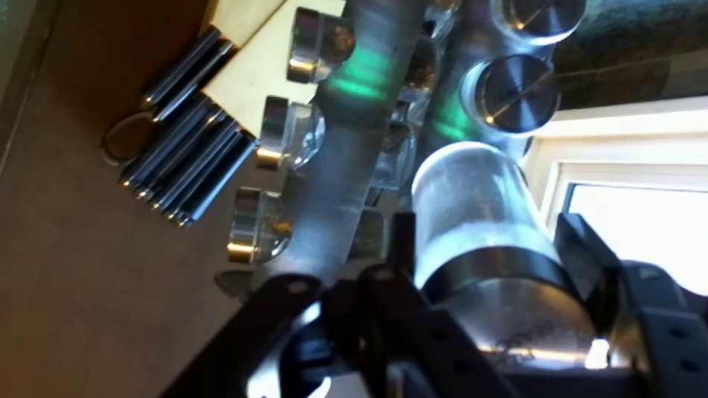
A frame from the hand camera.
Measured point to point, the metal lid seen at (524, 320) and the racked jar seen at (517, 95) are 186 mm apart.
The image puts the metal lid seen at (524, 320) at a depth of 128 mm.
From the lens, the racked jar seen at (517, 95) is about 287 mm away.
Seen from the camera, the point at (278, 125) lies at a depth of 316 mm.
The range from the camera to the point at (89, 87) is 634 mm.
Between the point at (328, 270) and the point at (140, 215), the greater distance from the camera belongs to the point at (140, 215).
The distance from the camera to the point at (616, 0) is 527 mm.
